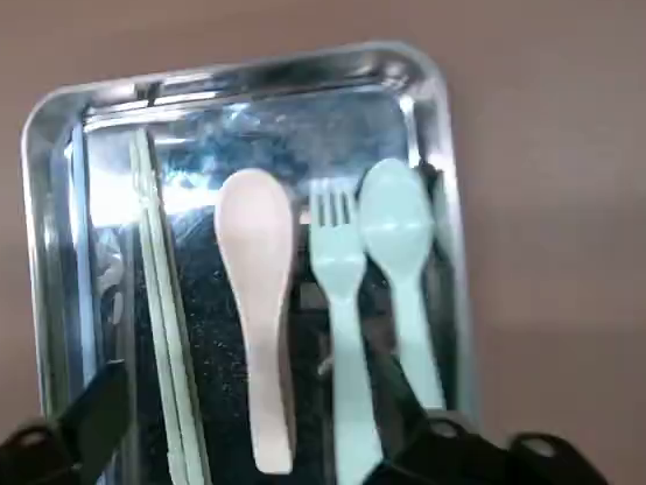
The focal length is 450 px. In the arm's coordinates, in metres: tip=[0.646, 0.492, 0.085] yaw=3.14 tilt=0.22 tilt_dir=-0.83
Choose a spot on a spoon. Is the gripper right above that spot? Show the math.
Spoon: at (393, 204)
Going straight down, the gripper lands at: (278, 331)
Gap right in the picture ≈ 0.053 m
Gap up in the picture ≈ 0.057 m
Picture right, in the arm's axes = (cos(yaw), sin(yaw)) = (cos(3.14), sin(3.14)) = (-1.000, 0.002)
Picture up, in the arm's axes = (-sin(yaw), cos(yaw)) = (-0.002, -1.000)
Move = gap right × picture right + gap up × picture up = 0.053 × (-1.000, 0.002) + 0.057 × (-0.002, -1.000) = (-0.053, -0.057) m
Target = tip + move = (0.646, 0.492) + (-0.053, -0.057) = (0.593, 0.435) m
Distance to move = √((-0.053)² + (-0.057)²) = 0.078 m
Lined up (within 0.02 m)? 0.078 ≥ 0.02, so no
